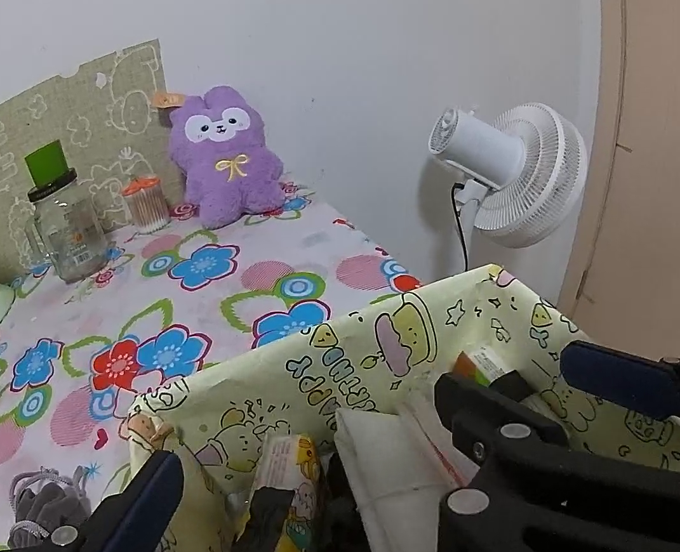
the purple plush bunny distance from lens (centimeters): 48.8
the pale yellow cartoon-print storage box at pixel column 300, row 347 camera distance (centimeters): 16.4
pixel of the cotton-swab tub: column 145, row 205
